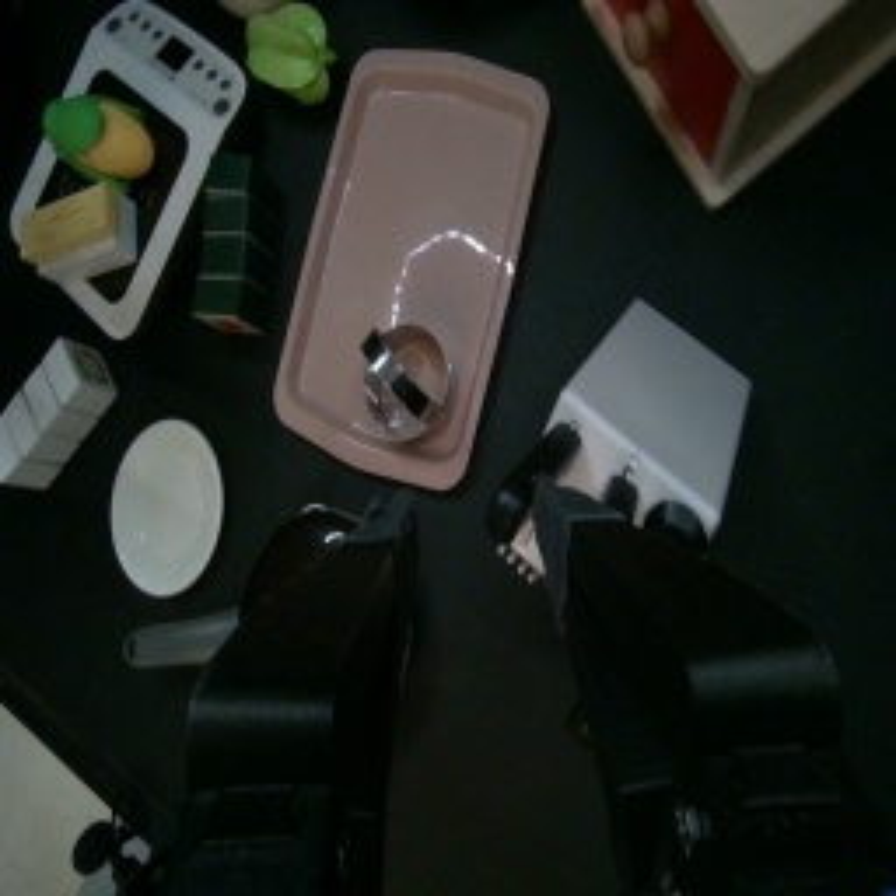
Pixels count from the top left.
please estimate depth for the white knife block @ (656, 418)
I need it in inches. about 8.8 inches
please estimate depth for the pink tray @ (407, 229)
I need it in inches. about 15.2 inches
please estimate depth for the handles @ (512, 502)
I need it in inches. about 6.8 inches
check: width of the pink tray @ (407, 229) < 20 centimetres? yep
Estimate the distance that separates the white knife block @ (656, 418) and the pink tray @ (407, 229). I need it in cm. about 22.3 centimetres
